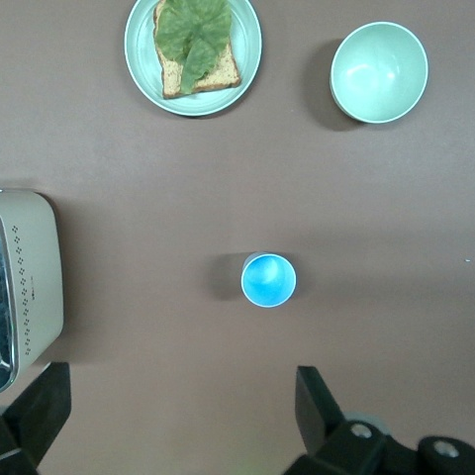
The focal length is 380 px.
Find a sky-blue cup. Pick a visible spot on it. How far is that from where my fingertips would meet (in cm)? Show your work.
Where the fingertips would meet: at (183, 386), depth ~ 16.4 cm
Sky-blue cup: at (269, 279), depth ~ 60.7 cm
Ahead = object depth - fingertip depth = 60.7 - 16.4 = 44.3 cm
Right of the fingertips ~ 10.8 cm
Down from the fingertips ~ -0.3 cm
Total distance = sqrt(ahead**2 + right**2 + down**2) = sqrt(44.3**2 + 10.8**2 + (-0.3)**2) = 45.6 cm
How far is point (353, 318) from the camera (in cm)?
63.6
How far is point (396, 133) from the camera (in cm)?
59.3
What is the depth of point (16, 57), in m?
0.57
